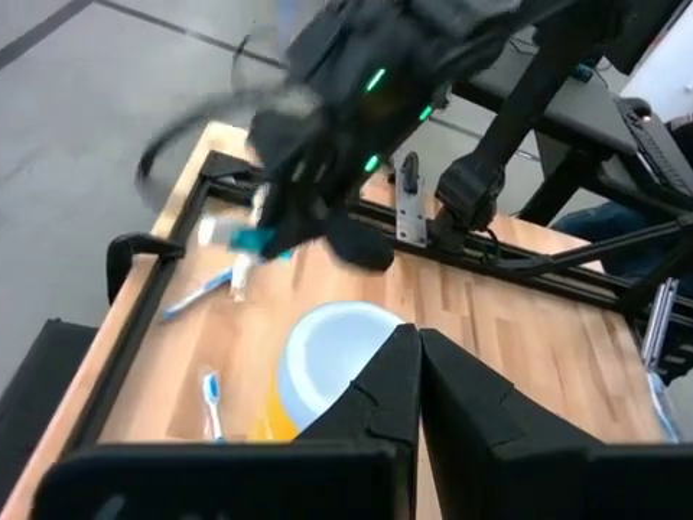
**Is it the surface at [438, 426] or the surface at [74, 256] that's closer to the camera? Tell me briefly.**
The surface at [438, 426] is the nearer one.

**Is it the surface at [469, 36] or the surface at [285, 279] that's closer to the camera? Tell me briefly.**
The surface at [469, 36] is the nearer one.

**Is it the surface at [501, 348] or the surface at [45, 298] that's closer to the camera? Tell me briefly.**
The surface at [501, 348] is the nearer one.

